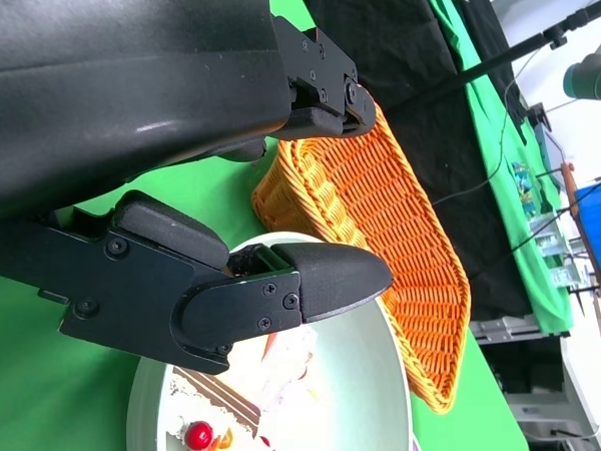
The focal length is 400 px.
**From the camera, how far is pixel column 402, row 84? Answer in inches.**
32.7 in

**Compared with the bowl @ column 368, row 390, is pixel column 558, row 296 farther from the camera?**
yes

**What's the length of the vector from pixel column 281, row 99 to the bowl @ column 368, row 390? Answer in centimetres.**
28.8 cm

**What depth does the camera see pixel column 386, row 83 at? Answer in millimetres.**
843 mm

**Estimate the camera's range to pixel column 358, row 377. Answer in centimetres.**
31.6 cm

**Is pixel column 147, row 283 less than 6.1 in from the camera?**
yes

